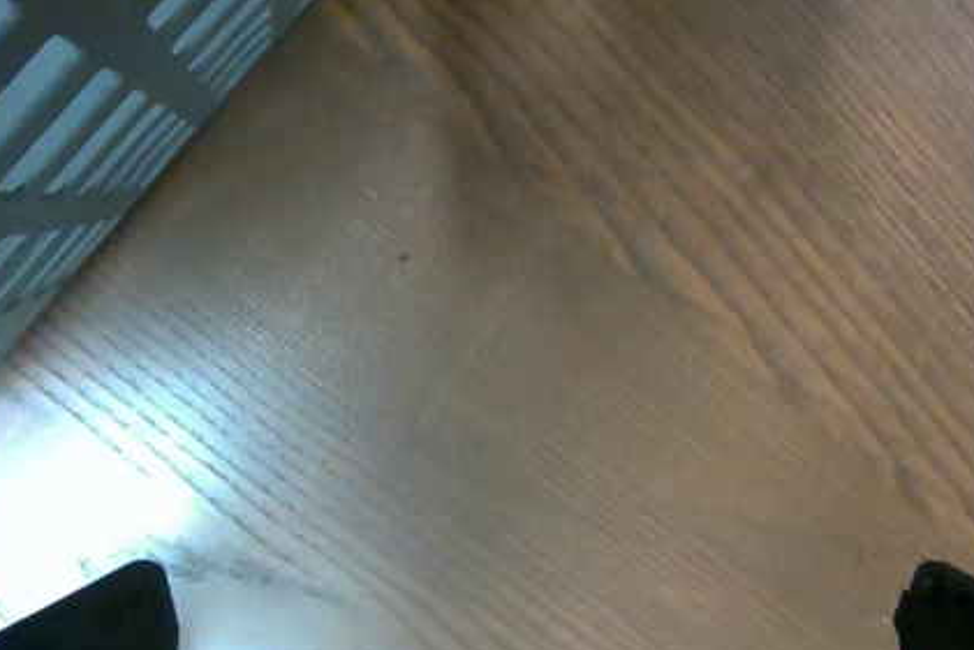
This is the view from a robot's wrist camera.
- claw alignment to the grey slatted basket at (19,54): 3.0 inches left; 2.4 inches up
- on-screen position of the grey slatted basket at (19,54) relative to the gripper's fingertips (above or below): above
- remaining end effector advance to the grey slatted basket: 1.9 inches
